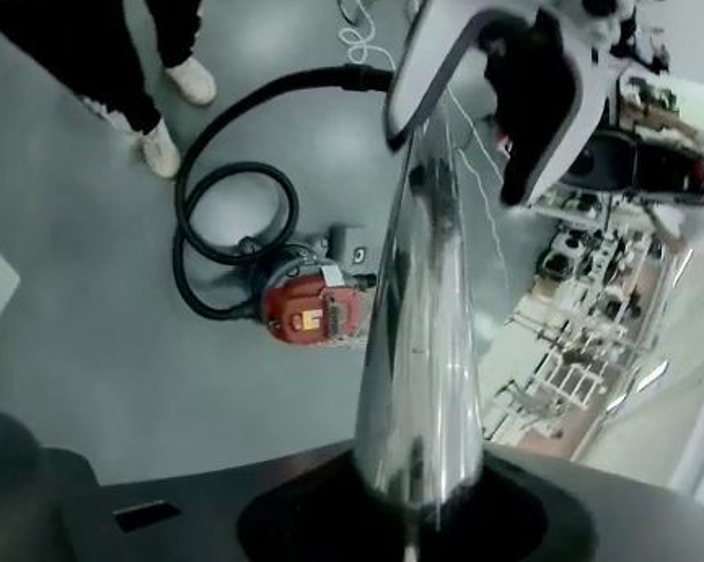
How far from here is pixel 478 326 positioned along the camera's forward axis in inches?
94.20

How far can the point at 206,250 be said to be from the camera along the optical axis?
2.957ft

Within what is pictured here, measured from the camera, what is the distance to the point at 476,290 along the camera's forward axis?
218.2cm

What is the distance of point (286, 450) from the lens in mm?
1275

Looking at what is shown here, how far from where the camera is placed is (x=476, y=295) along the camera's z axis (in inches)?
86.89

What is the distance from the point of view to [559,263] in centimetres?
249.6
